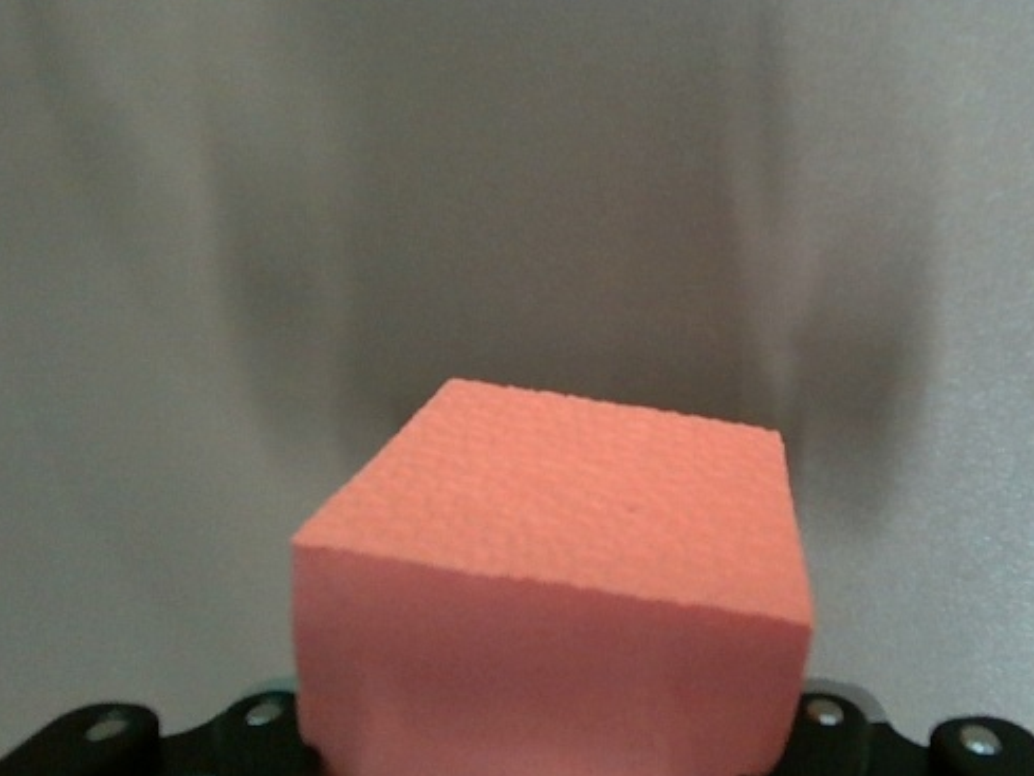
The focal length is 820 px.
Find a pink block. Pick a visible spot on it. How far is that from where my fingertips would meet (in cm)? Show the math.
Where the fingertips would meet: pixel (579, 659), depth ≈ 16.4 cm
Pink block: pixel (555, 599), depth ≈ 9.0 cm
Forward = object depth − fingertip depth = 9.0 − 16.4 = -7.4 cm
Right of the fingertips ≈ 0.2 cm
Down from the fingertips ≈ -3.5 cm
Distance = √(forward² + right² + down²) = √((-7.4)² + 0.2² + (-3.5)²) = 8.2 cm
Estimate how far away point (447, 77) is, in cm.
16.2
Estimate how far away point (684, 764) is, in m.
0.096
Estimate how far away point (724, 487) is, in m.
0.116
